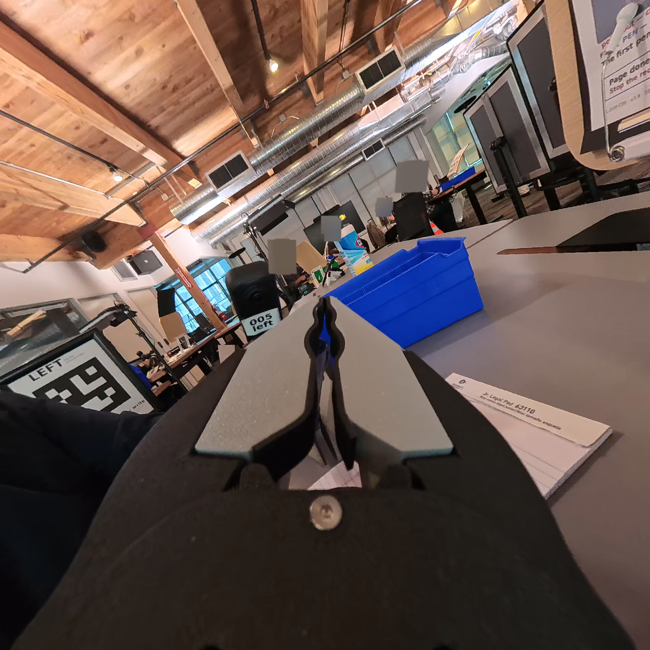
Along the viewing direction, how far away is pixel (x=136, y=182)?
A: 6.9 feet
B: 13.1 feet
B: 13.1 feet

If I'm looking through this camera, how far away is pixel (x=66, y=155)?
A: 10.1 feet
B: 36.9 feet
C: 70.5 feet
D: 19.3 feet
A: 10.1 feet

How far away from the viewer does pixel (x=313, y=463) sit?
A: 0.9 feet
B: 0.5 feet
A: 0.9 feet

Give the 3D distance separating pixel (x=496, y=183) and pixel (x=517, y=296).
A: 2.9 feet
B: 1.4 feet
A: 2.9 feet

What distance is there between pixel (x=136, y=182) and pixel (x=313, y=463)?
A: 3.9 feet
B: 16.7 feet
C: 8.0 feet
B: 16.7 feet

